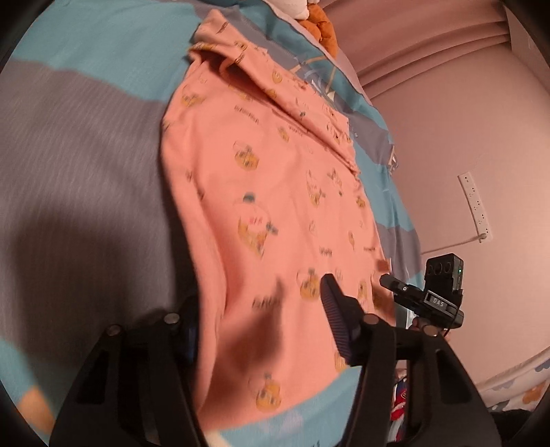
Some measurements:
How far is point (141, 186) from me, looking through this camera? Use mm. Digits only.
94
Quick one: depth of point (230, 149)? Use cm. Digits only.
15.3
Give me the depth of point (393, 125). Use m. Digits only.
1.271
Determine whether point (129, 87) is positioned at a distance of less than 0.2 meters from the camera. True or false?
true
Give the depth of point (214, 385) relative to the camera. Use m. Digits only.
0.081
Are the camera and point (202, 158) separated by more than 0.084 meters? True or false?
true
